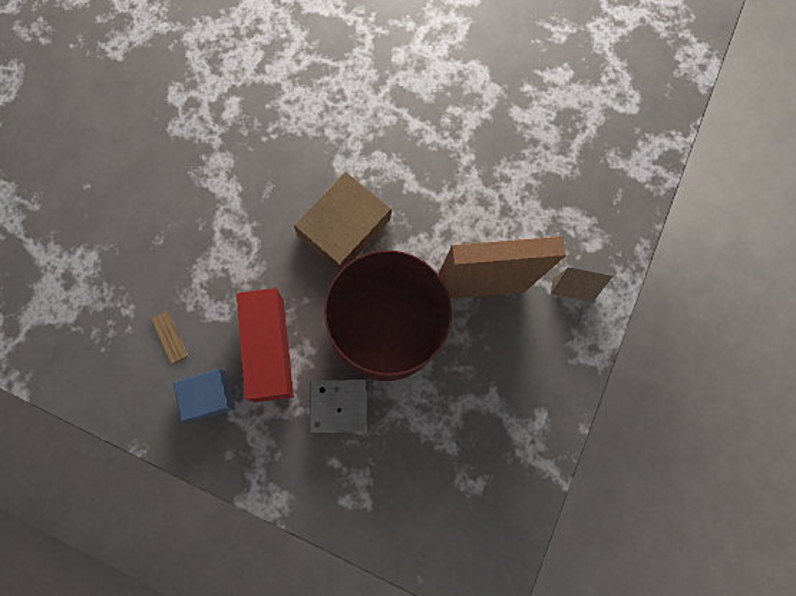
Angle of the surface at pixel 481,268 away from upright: 1°
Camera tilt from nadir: 13°
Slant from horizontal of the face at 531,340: 0°
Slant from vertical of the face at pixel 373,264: 1°
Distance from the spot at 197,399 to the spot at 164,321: 12 cm
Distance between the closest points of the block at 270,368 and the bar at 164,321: 8 cm
